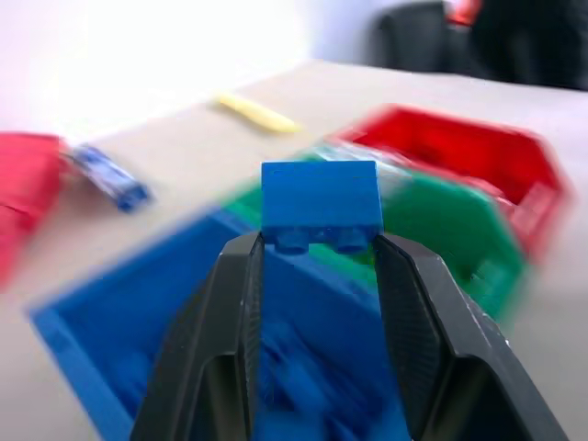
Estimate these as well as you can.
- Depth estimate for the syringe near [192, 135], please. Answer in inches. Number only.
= Syringe not visible
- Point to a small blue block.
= [322, 206]
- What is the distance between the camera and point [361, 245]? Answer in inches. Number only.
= 3.9
